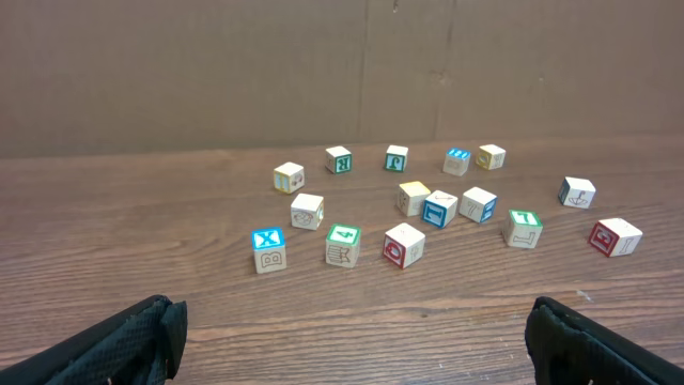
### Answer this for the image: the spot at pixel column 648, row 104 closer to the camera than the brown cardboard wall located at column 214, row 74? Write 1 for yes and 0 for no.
0

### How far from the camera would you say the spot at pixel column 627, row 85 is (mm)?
682 mm.

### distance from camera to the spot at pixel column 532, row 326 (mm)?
90 mm.

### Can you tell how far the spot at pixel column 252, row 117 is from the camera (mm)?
599 mm.

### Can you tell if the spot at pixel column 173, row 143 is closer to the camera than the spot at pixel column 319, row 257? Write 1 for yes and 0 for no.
0

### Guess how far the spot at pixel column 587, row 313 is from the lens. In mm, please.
311 mm.

